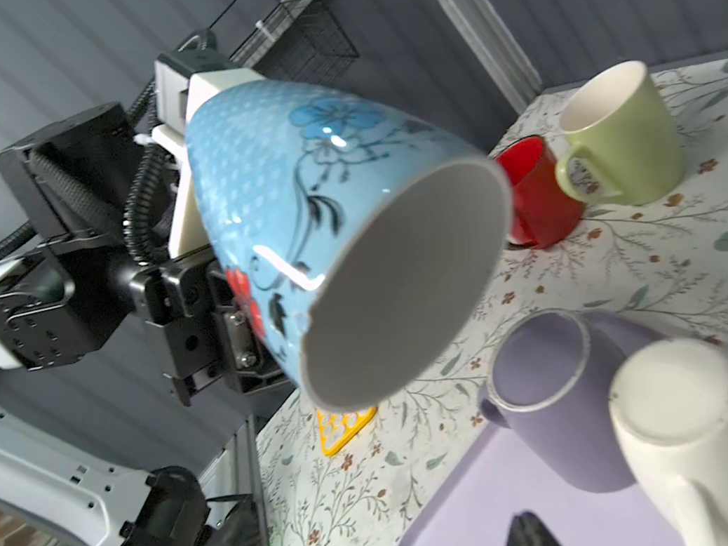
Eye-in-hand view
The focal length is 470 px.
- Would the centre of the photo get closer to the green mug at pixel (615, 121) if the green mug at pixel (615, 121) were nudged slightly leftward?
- Yes
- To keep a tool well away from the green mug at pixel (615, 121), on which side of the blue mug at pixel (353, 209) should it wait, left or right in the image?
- Left
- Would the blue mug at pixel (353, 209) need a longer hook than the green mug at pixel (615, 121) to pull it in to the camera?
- No
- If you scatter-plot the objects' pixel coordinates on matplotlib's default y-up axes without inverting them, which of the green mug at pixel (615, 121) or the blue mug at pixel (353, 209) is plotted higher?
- The blue mug
